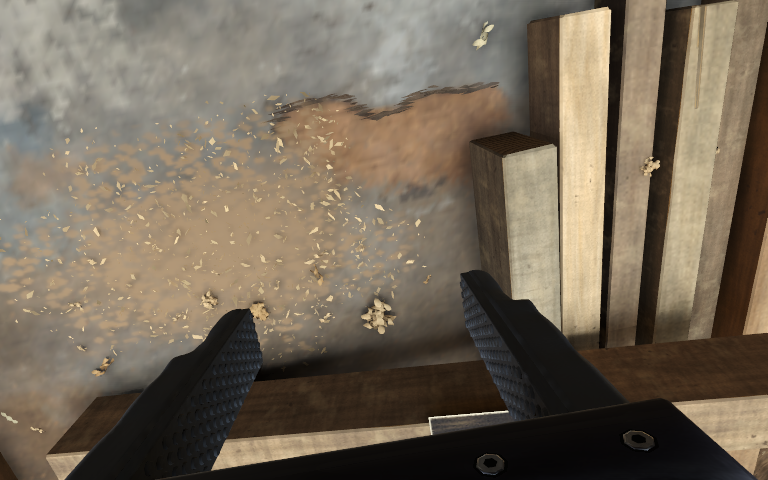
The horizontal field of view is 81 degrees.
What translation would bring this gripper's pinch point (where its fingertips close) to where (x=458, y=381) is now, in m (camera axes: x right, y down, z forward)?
(0.074, 0.091, 0.209)

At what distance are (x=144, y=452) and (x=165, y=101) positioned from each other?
1.097ft

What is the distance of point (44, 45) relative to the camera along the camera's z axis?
0.339m

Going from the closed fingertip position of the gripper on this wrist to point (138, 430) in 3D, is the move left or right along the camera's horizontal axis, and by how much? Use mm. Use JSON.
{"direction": "left", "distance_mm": 47}

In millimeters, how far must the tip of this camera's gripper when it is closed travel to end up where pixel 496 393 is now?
235

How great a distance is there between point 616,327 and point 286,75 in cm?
39.8

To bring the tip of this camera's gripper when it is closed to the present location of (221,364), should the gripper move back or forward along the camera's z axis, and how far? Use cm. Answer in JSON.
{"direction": "back", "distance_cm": 4.0}

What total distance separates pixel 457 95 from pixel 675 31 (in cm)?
17.6

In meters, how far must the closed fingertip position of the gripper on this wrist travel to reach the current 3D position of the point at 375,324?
0.277

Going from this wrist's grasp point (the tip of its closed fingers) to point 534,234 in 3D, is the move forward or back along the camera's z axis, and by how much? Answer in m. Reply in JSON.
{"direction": "forward", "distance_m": 0.186}

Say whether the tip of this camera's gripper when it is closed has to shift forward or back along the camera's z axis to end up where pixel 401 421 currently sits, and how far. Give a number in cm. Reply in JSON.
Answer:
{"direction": "forward", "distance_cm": 17.7}

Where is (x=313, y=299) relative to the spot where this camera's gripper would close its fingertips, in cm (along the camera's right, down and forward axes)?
(-6.0, 2.8, 26.6)

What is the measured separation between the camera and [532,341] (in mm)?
115

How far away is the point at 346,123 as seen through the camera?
394 millimetres

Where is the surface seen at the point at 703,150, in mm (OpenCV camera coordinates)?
(272, -76, 387)

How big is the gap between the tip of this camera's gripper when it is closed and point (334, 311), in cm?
28.0

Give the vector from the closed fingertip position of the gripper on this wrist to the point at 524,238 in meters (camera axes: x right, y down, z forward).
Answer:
(0.124, -0.033, 0.185)

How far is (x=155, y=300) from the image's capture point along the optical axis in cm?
42.4

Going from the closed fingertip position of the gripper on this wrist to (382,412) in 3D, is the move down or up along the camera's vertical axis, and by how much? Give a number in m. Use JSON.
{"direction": "down", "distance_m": 0.110}

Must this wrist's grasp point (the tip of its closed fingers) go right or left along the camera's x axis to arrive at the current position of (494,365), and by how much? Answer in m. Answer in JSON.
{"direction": "right", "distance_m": 0.043}
